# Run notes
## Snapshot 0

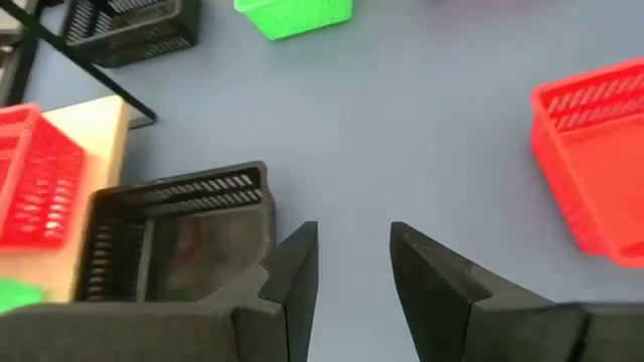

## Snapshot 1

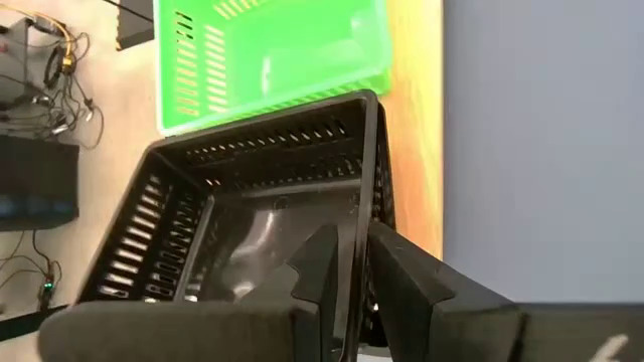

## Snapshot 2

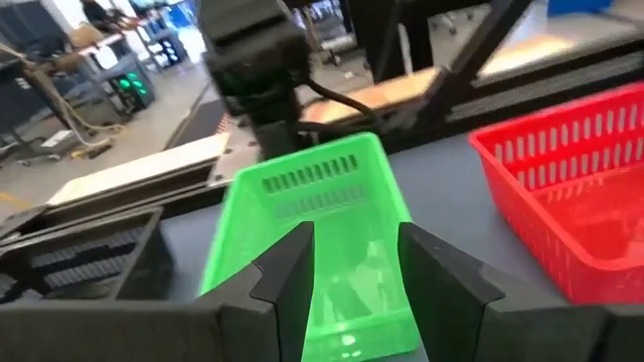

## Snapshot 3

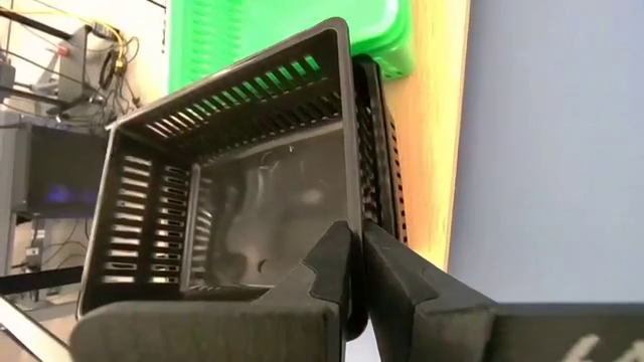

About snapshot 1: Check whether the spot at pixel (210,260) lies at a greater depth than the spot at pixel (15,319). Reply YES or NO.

NO.

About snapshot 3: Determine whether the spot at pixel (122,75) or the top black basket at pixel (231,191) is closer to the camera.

The top black basket at pixel (231,191).

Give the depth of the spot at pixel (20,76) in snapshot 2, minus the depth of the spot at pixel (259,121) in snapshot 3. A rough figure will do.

327 cm.

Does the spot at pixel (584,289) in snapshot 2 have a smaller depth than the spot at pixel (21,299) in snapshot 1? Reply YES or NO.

YES.

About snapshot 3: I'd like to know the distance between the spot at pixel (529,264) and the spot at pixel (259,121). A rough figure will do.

19 cm.

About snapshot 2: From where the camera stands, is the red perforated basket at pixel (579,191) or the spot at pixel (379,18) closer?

The red perforated basket at pixel (579,191).

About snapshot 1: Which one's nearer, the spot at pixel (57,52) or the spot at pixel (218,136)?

The spot at pixel (218,136).

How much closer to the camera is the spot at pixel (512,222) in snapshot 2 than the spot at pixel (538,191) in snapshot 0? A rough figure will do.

4 cm.

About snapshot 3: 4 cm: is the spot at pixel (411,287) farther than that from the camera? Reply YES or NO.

YES.

